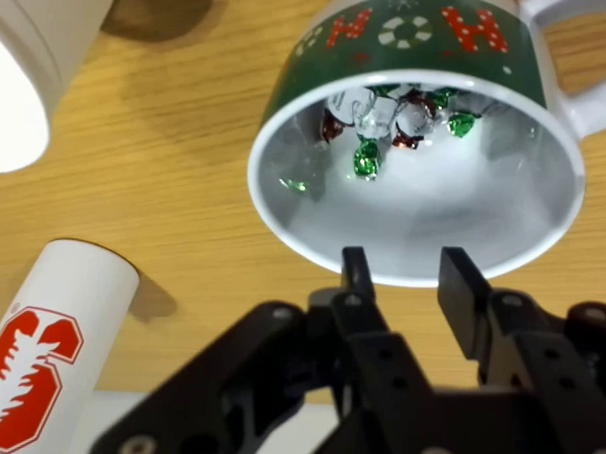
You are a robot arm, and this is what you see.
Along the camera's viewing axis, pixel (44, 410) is three hundred sixty-seven millimetres out.
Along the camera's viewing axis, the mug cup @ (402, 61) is one hundred thirty-six millimetres out.
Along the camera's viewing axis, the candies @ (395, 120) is two hundred seventeen millimetres out.
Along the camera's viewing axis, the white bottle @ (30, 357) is three hundred seventy-eight millimetres out.
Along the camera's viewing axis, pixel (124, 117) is two hundred ninety-seven millimetres out.
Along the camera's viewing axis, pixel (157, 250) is four hundred twenty-eight millimetres out.
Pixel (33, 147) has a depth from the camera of one hundred sixty-two millimetres.
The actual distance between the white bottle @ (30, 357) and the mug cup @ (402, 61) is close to three hundred seventy millimetres.
